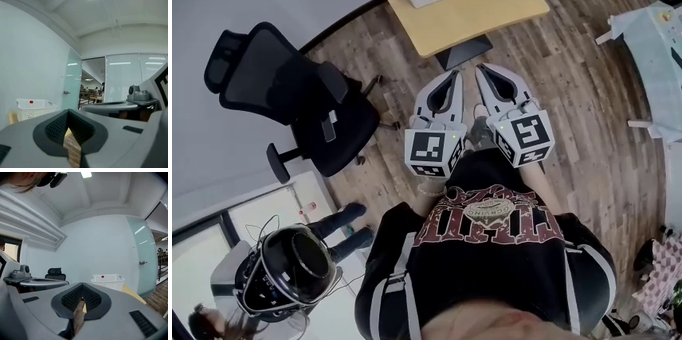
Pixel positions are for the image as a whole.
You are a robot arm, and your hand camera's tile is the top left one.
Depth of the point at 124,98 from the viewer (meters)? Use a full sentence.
The distance between the lens and the point at 124,98 is 1.82 m.
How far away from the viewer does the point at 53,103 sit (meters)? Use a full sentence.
In this image, the depth of the point at 53,103 is roughly 1.39 m.
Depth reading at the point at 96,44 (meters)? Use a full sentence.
The point at 96,44 lies at roughly 2.25 m from the camera.
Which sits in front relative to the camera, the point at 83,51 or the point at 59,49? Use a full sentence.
Of the point at 59,49 and the point at 83,51, the one nearer the lens is the point at 59,49.
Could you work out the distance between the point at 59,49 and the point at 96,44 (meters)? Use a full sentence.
A straight line from the point at 59,49 to the point at 96,44 would be 1.57 m long.
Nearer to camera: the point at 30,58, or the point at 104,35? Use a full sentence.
Out of the point at 30,58 and the point at 104,35, closest to the camera is the point at 30,58.
